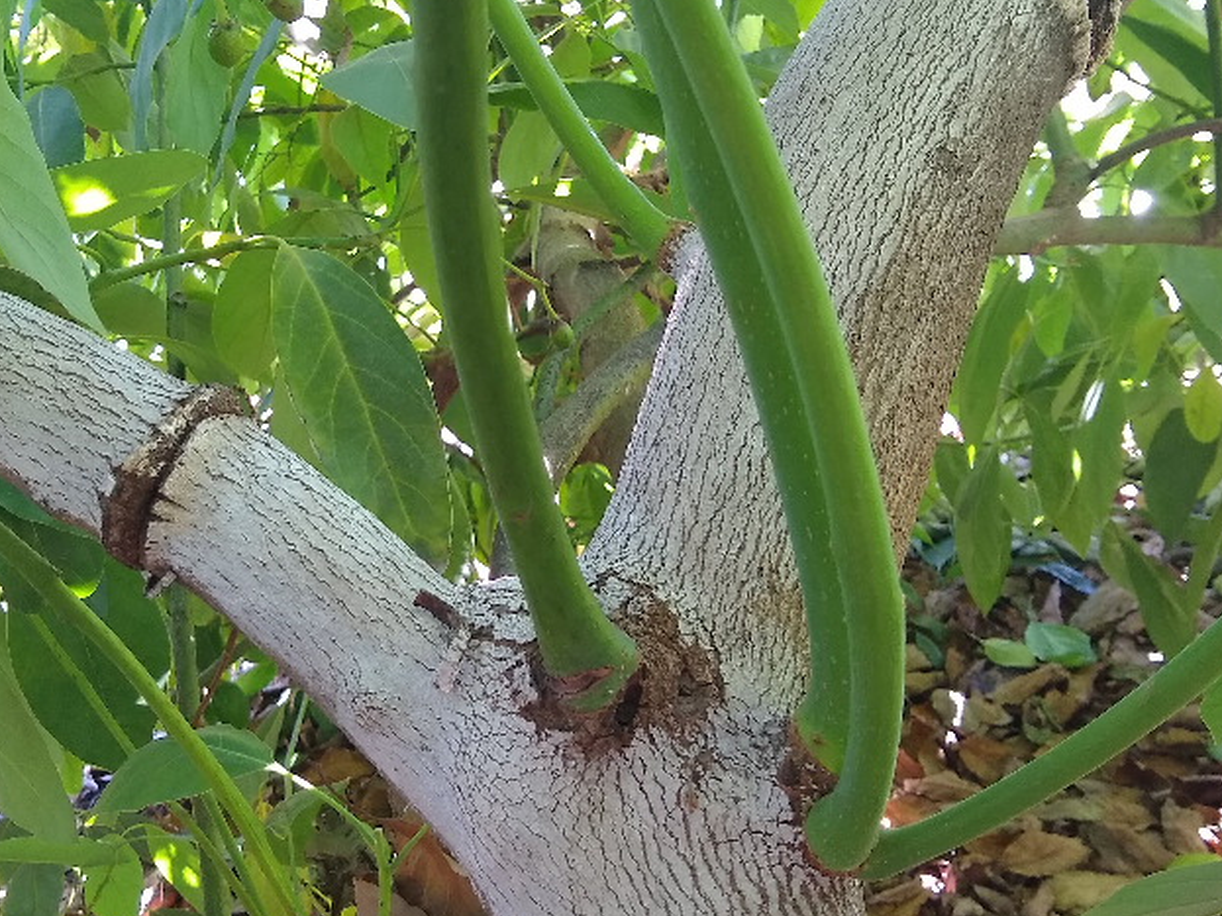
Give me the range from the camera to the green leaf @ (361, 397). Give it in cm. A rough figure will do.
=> 56 cm
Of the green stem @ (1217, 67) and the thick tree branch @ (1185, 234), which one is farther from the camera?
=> The thick tree branch
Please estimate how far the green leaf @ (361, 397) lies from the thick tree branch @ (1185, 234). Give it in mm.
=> 490 mm
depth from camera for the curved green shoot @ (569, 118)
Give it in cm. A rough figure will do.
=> 49 cm
